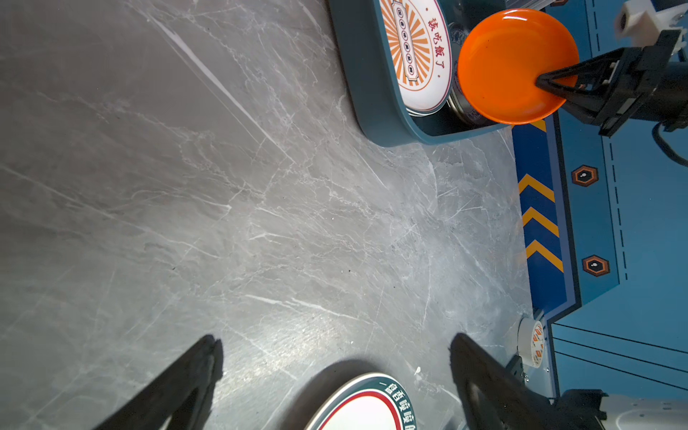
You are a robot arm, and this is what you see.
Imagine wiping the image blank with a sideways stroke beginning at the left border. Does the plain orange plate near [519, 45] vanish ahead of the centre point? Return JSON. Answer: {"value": "no"}
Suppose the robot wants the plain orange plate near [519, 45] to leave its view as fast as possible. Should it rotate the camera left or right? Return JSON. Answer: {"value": "left"}
